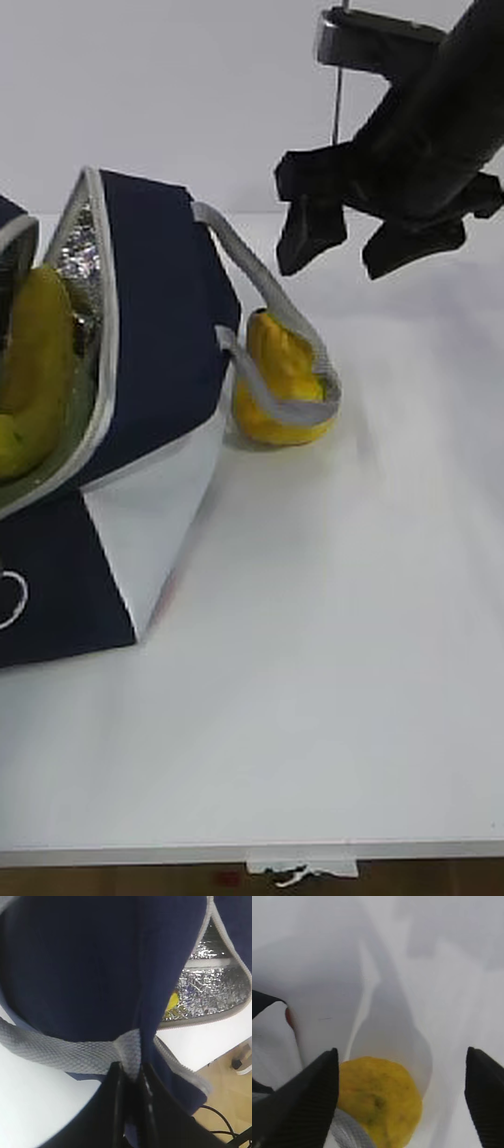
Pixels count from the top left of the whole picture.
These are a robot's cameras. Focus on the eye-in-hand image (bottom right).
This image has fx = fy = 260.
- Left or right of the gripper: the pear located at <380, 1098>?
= left
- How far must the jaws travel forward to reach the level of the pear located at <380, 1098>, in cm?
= 3.5
